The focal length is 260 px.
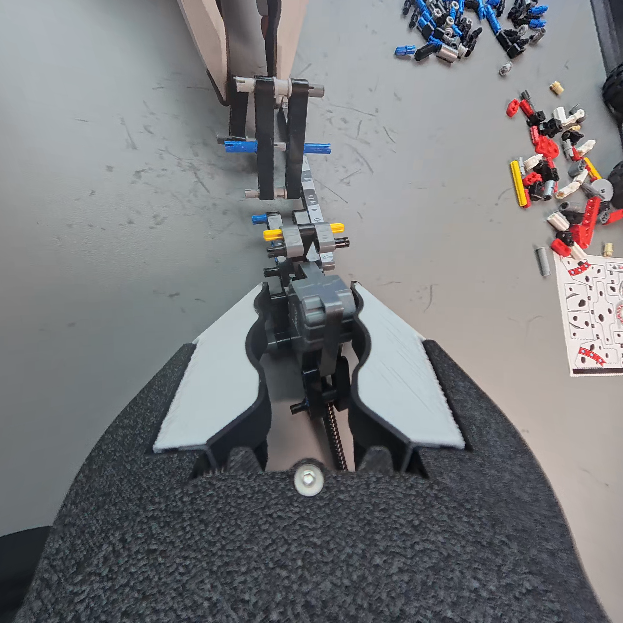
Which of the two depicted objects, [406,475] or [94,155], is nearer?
[406,475]

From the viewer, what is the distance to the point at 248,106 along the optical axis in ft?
0.56

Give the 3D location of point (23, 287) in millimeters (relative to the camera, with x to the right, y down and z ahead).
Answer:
(-140, -12, 127)

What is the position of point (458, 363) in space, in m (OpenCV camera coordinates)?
(0.106, 0.037, 0.187)

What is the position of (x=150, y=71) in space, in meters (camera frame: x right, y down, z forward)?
(-0.097, -0.144, 0.157)

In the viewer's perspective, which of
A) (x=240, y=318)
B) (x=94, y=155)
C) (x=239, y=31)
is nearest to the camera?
(x=240, y=318)

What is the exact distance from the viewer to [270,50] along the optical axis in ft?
0.45

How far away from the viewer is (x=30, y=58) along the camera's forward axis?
0.14 m

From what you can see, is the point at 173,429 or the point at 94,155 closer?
the point at 173,429

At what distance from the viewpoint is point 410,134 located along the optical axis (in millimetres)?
203

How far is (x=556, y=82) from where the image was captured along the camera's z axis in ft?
0.82

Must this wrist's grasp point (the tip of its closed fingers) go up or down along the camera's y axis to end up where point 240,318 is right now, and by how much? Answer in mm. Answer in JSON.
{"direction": "down", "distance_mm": 17}

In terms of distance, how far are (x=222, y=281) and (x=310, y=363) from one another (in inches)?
2.80

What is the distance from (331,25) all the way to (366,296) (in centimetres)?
22.1

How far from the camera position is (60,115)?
141mm

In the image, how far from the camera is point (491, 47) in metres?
0.24

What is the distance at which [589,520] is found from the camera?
0.649 feet

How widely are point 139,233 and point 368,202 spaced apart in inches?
5.73

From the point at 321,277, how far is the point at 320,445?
0.330ft

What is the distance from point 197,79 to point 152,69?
25 mm

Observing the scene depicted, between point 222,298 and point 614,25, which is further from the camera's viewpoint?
point 614,25

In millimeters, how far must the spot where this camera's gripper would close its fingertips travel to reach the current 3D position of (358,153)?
111

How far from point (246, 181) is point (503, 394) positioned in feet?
0.77

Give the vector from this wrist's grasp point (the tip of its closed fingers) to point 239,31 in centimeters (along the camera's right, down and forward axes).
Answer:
(-4.9, -17.4, 2.3)

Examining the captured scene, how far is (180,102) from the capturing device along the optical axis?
159 mm

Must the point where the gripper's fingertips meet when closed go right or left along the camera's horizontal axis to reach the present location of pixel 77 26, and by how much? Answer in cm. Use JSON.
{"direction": "left", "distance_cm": 13.4}

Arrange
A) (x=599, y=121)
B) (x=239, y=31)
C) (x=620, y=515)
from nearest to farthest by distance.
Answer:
(x=239, y=31) < (x=620, y=515) < (x=599, y=121)
